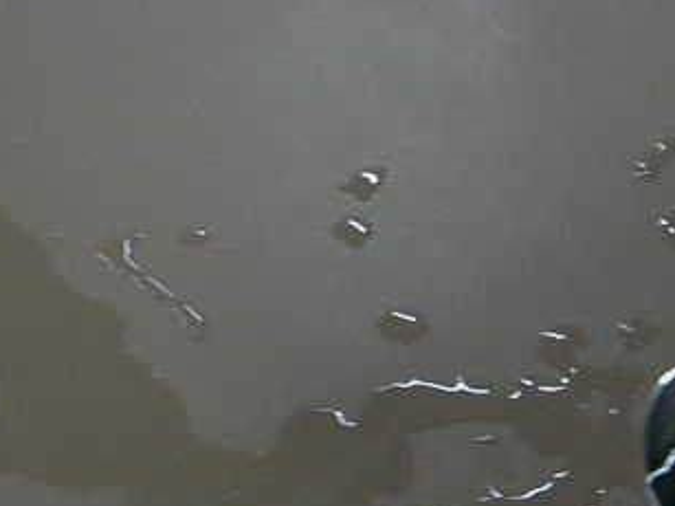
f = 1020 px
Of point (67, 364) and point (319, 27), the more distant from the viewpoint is point (319, 27).
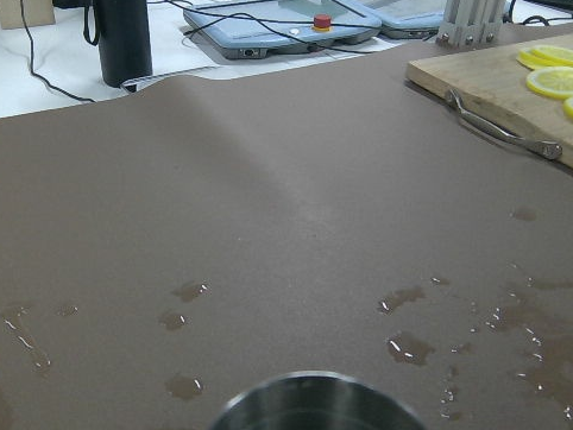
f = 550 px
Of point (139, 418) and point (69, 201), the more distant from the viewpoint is point (69, 201).
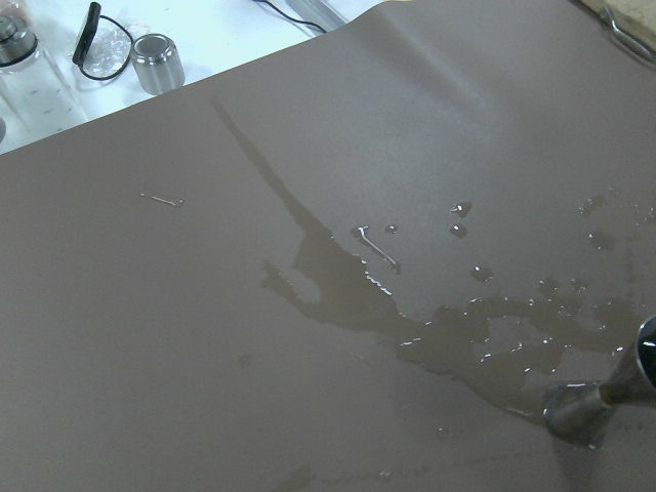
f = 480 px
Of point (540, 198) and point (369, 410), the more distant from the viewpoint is point (540, 198).
